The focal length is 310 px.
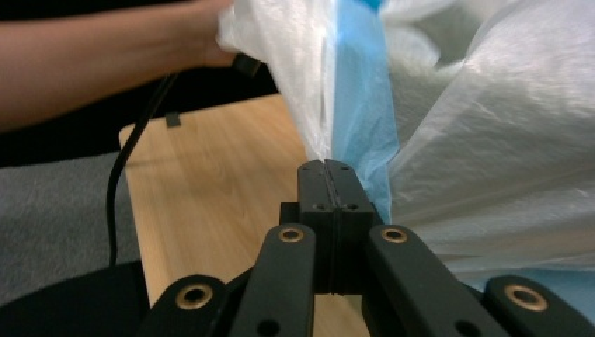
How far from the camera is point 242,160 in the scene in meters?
0.40

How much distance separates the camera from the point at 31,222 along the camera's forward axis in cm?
122.4

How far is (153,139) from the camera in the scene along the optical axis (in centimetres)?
43.6

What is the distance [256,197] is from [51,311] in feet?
0.77

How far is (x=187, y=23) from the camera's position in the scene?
27.2cm

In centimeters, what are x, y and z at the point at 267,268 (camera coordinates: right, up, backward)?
(-0.6, -2.0, -6.0)

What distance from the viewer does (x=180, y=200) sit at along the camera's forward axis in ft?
1.11

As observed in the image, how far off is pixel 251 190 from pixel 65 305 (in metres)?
0.22

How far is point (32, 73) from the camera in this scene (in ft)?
0.84

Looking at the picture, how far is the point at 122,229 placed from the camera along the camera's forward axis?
1148 millimetres

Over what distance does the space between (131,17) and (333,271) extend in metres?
0.29

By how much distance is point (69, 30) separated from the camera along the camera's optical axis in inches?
10.24

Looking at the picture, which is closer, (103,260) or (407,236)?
(407,236)

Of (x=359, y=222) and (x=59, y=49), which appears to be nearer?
(x=359, y=222)

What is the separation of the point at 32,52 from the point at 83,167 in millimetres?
1517

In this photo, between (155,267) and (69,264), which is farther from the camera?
(69,264)

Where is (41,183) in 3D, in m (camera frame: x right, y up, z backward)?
(-1.193, -0.066, -1.414)

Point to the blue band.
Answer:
(361, 106)
